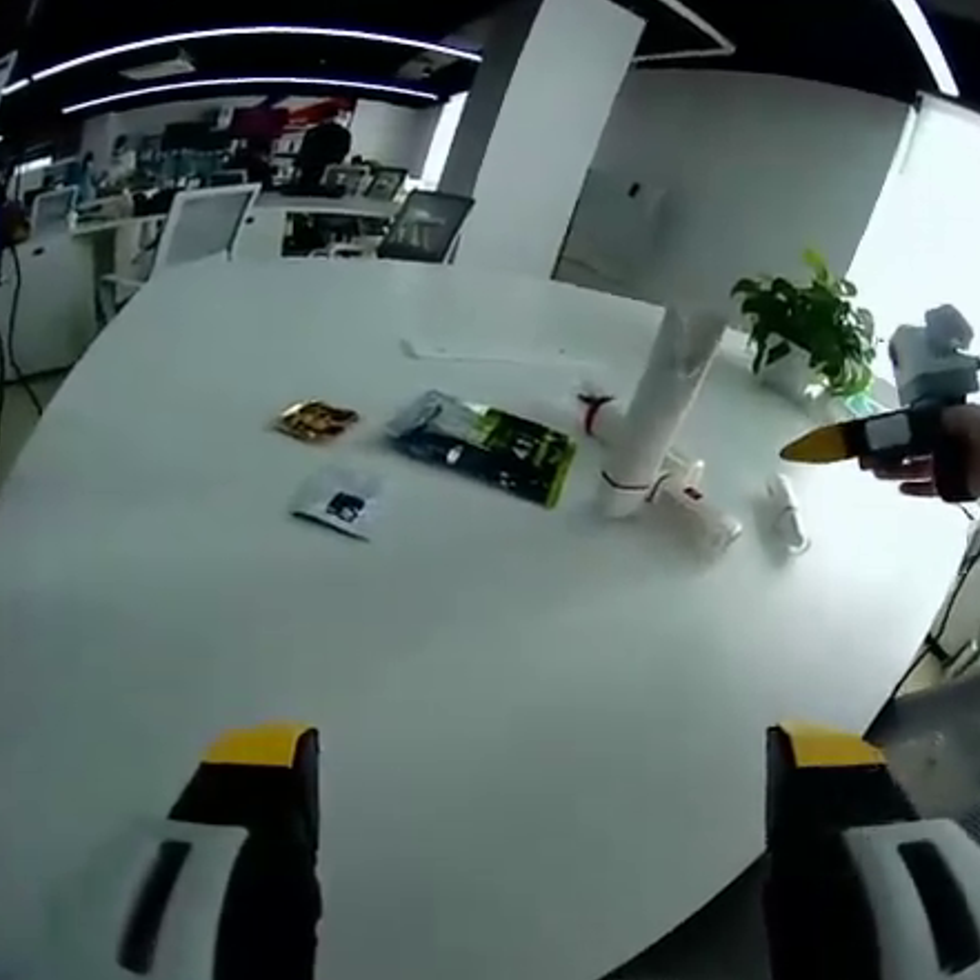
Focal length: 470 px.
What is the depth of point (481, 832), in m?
0.173
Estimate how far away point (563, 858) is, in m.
0.171
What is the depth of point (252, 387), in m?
0.378
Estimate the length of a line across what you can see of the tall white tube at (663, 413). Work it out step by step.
Real size ≈ 4.2 cm
Edge pixels: (630, 400), (682, 422)
Size in pixels = √((682 − 630)² + (422 − 400)²) = 56 px
